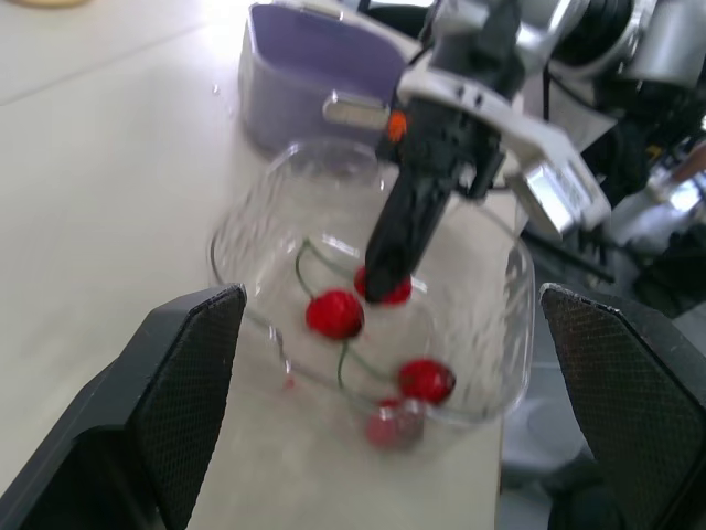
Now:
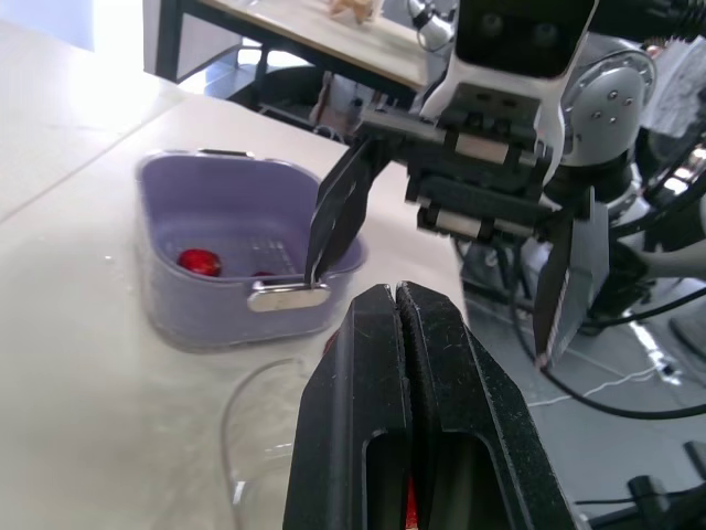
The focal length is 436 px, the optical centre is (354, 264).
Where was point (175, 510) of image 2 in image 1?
[249, 241]
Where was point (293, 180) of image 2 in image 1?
[375, 46]
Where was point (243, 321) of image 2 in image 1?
[316, 135]
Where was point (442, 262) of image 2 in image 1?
hidden
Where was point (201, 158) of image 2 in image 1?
[302, 13]
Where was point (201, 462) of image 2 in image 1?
[271, 221]
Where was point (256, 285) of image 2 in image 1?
[331, 95]
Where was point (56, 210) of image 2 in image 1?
[180, 50]
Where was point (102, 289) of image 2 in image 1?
[210, 106]
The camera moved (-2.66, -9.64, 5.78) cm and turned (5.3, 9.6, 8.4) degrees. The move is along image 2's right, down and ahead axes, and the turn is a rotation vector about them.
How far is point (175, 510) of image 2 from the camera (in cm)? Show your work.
In image 1: (249, 241)
Lens distortion: small
With the camera's turn undone = (249, 241) rotated by (-5.3, -9.6, -8.4) degrees = (168, 303)
Shift in y = 303 - 510 = -207 px
Pixels from centre = 303 - 264 = 39 px
Depth = (focal length * move down - pixels from centre * move ahead) / shift = (436 * (-9.64) - 39 * 5.78) / (-207) = (-4203.04 - 225.42) / (-207) = -4428.46 / (-207) = 21.4 cm
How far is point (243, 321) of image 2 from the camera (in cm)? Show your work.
In image 1: (316, 135)
Lens distortion: small
With the camera's turn undone = (316, 135) rotated by (-5.3, -9.6, -8.4) degrees = (227, 187)
Shift in y = 187 - 321 = -134 px
Pixels from centre = 187 - 264 = -77 px
Depth = (focal length * move down - pixels from centre * move ahead) / shift = (436 * (-9.64) - (-77) * 5.78) / (-134) = (-4203.04 - (-445.06)) / (-134) = -3757.98 / (-134) = 28.0 cm
